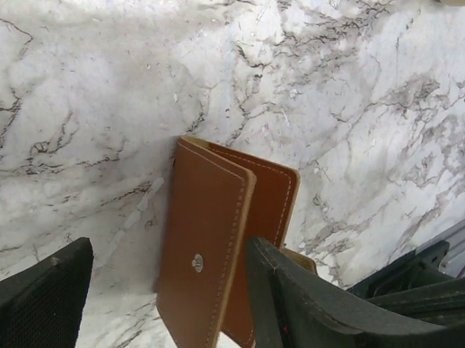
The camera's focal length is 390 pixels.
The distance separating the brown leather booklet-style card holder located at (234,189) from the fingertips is 4 cm.
